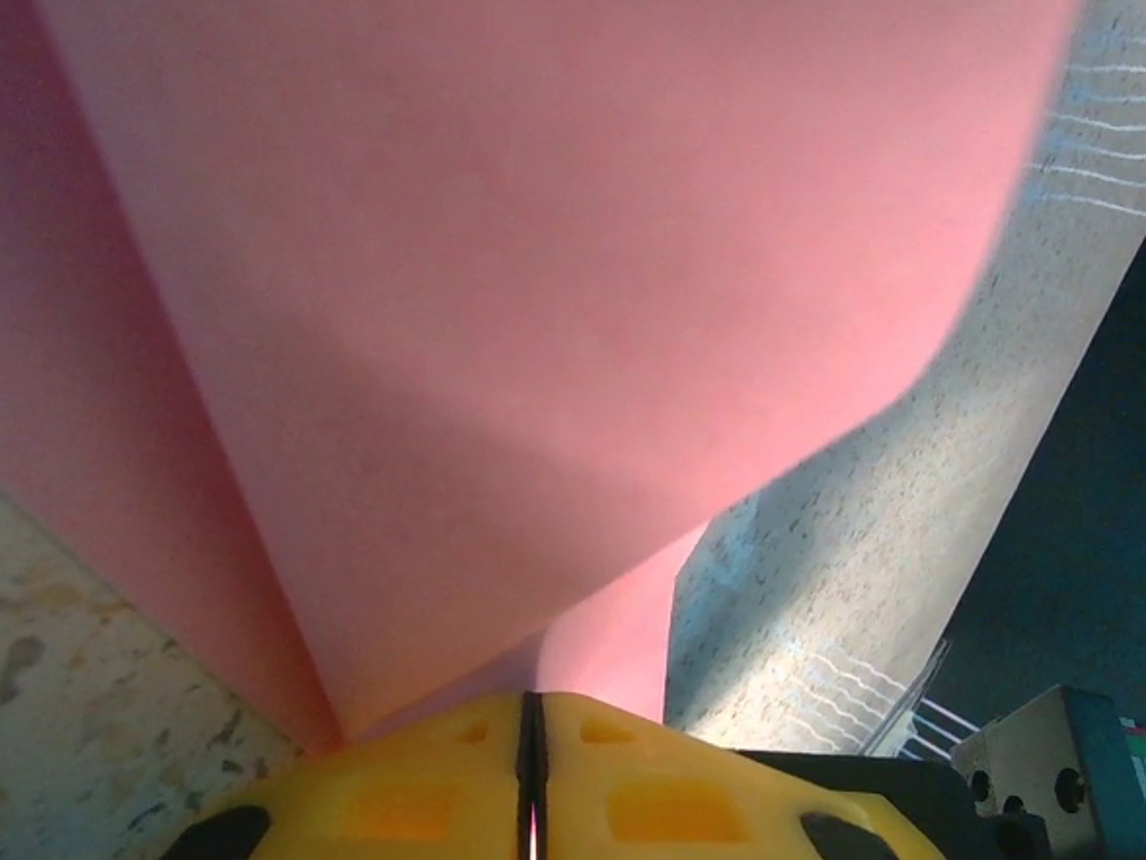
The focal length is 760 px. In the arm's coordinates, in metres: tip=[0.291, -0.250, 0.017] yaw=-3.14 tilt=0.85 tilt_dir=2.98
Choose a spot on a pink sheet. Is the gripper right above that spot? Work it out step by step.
Pink sheet: pixel (529, 270)
Going straight down, the gripper lands at: (489, 694)
Offset right in the picture ≈ 0.012 m
Offset up in the picture ≈ 0.052 m
Picture right, in the arm's axes = (cos(yaw), sin(yaw)) = (cos(-3.14), sin(-3.14)) = (-1.000, -0.002)
Picture up, in the arm's axes = (-sin(yaw), cos(yaw)) = (0.002, -1.000)
Move = offset right × picture right + offset up × picture up = 0.012 × (-1.000, -0.002) + 0.052 × (0.002, -1.000) = (-0.012, -0.052) m
New position = tip + move = (0.291, -0.250) + (-0.012, -0.052) = (0.279, -0.302) m
Distance to move = √((-0.012)² + (-0.052)²) = 0.053 m
Lined up (within 0.02 m)? 0.053 ≥ 0.02, so no
